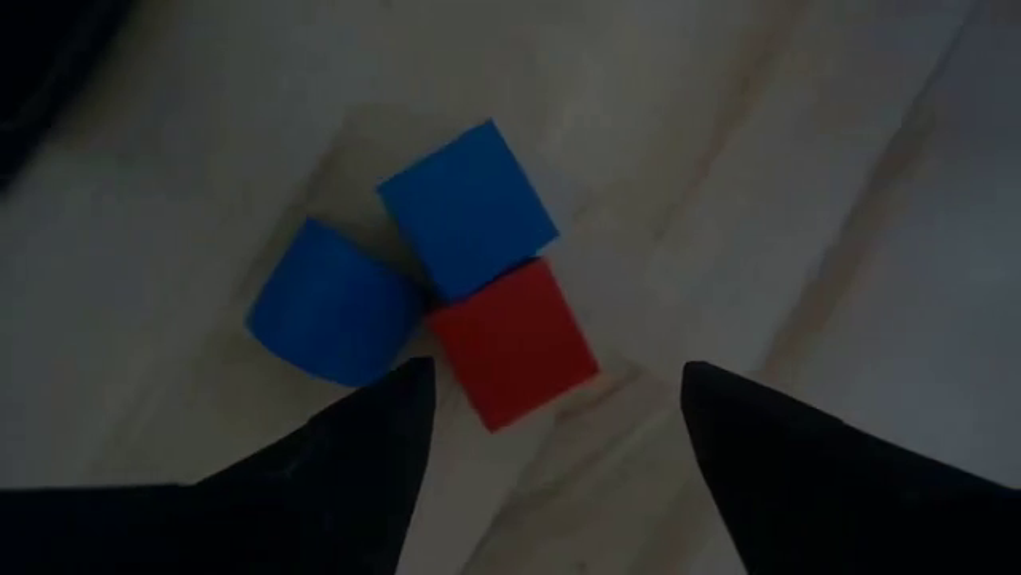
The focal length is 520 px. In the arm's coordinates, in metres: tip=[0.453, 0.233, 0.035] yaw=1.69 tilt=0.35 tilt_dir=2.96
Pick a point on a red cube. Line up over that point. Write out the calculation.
Red cube: pixel (514, 339)
Going straight down, the gripper lands at: (554, 369)
Offset right in the image: about -0.009 m
Offset up in the image: about 0.007 m
Image right, in the arm's axes = (cos(yaw), sin(yaw)) = (cos(1.69), sin(1.69)) = (-0.119, 0.993)
Image up, in the arm's axes = (-sin(yaw), cos(yaw)) = (-0.993, -0.119)
Move = offset right * image right + offset up * image up = -0.009 * (-0.119, 0.993) + 0.007 * (-0.993, -0.119) = (-0.006, -0.010) m
Target = tip + move = (0.453, 0.233) + (-0.006, -0.010) = (0.447, 0.223) m
Distance to move = sqrt((-0.006)^2 + (-0.010)^2) = 0.012 m
Lined up before the move (within 0.02 m)? 0.012 < 0.02, so yes
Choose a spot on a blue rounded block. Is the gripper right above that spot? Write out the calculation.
Blue rounded block: pixel (332, 304)
Going straight down, the gripper lands at: (554, 369)
Offset right in the image: about -0.052 m
Offset up in the image: about 0.014 m
Image right, in the arm's axes = (cos(yaw), sin(yaw)) = (cos(1.69), sin(1.69)) = (-0.119, 0.993)
Image up, in the arm's axes = (-sin(yaw), cos(yaw)) = (-0.993, -0.119)
Move = offset right * image right + offset up * image up = -0.052 * (-0.119, 0.993) + 0.014 * (-0.993, -0.119) = (-0.008, -0.053) m
Target = tip + move = (0.453, 0.233) + (-0.008, -0.053) = (0.445, 0.180) m
Distance to move = sqrt((-0.008)^2 + (-0.053)^2) = 0.054 m
Lined up (within 0.02 m)? 0.054 >= 0.02, so no
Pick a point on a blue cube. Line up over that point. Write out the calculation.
Blue cube: pixel (468, 208)
Going straight down, the gripper lands at: (554, 369)
Offset right in the image: about -0.020 m
Offset up in the image: about 0.037 m
Image right, in the arm's axes = (cos(yaw), sin(yaw)) = (cos(1.69), sin(1.69)) = (-0.119, 0.993)
Image up, in the arm's axes = (-sin(yaw), cos(yaw)) = (-0.993, -0.119)
Move = offset right * image right + offset up * image up = -0.020 * (-0.119, 0.993) + 0.037 * (-0.993, -0.119) = (-0.034, -0.024) m
Target = tip + move = (0.453, 0.233) + (-0.034, -0.024) = (0.419, 0.209) m
Distance to move = sqrt((-0.034)^2 + (-0.024)^2) = 0.042 m
Lined up before the move (within 0.02 m)? 0.042 >= 0.02, so no
